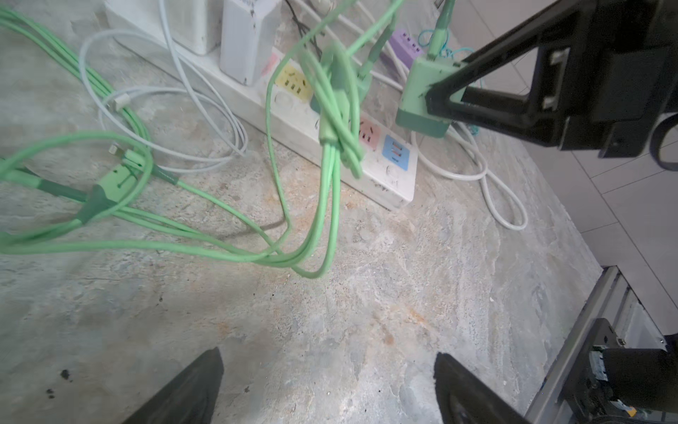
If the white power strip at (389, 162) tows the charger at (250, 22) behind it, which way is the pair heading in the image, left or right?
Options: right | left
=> right
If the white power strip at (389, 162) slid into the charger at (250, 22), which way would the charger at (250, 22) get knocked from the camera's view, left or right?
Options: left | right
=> left
